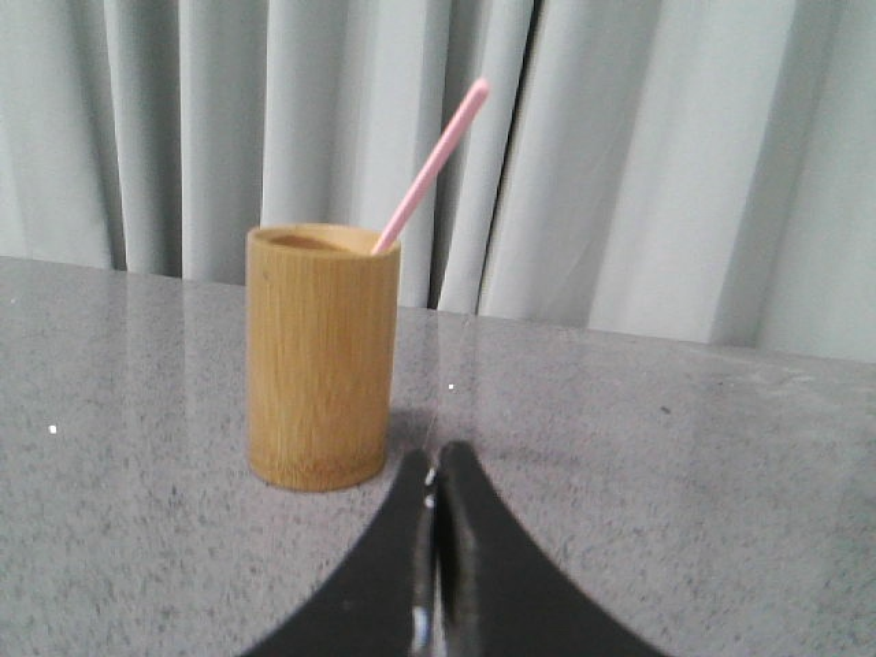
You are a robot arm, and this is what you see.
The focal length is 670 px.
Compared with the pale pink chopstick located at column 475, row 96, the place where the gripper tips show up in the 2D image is lower.
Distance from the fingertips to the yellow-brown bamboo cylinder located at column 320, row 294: 22.1cm.
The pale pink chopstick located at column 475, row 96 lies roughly 22.6cm from the fingertips.
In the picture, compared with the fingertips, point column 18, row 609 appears lower.
